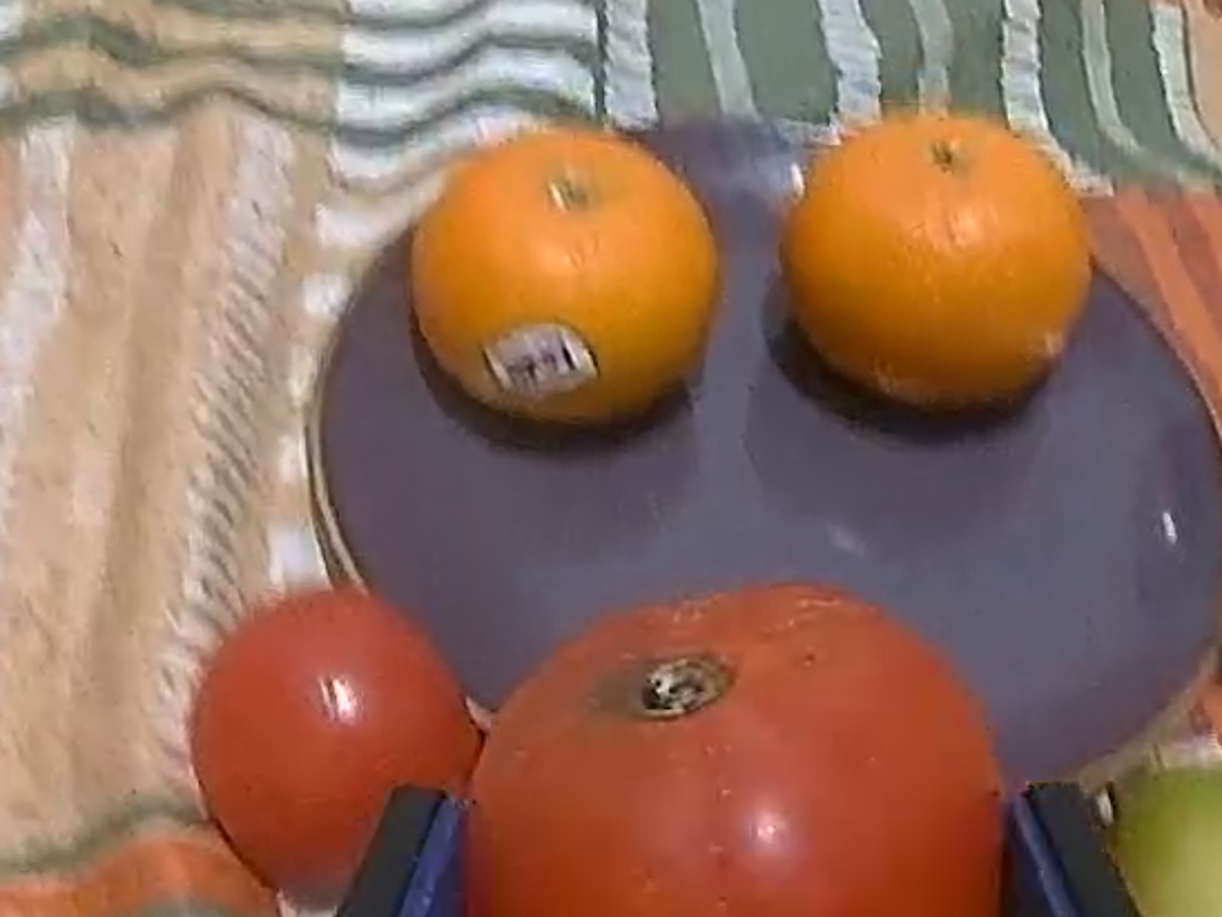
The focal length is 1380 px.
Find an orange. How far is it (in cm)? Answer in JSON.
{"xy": [560, 275], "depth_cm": 25.6}
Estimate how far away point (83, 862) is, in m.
0.203
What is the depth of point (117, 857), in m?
0.198
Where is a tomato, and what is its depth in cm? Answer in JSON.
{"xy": [734, 819], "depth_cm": 10.1}
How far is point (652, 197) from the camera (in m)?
0.270
